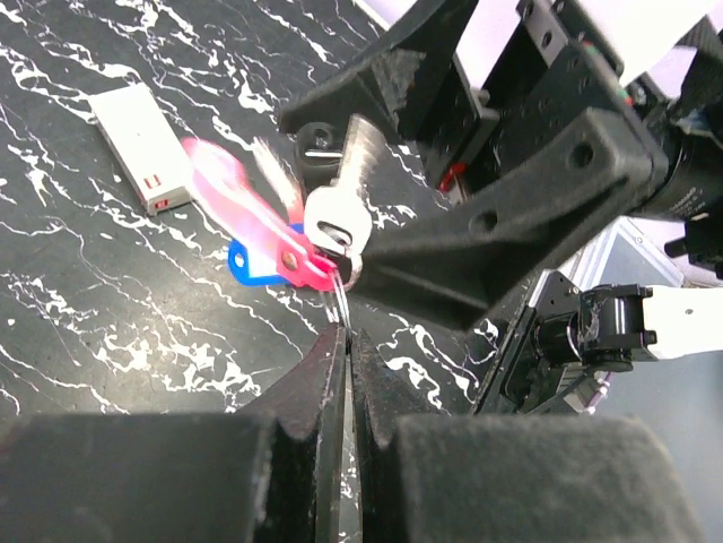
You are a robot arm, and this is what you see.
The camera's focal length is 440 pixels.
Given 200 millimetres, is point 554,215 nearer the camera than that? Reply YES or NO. YES.
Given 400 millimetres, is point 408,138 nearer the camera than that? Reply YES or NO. YES.
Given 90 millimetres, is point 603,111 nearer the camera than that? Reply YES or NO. NO.
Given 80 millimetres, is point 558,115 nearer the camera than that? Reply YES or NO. NO.
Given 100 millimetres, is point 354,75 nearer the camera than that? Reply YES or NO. NO.
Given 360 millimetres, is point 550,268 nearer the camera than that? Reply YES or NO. YES.
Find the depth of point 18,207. 385 millimetres.
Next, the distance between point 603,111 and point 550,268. 51 millimetres.
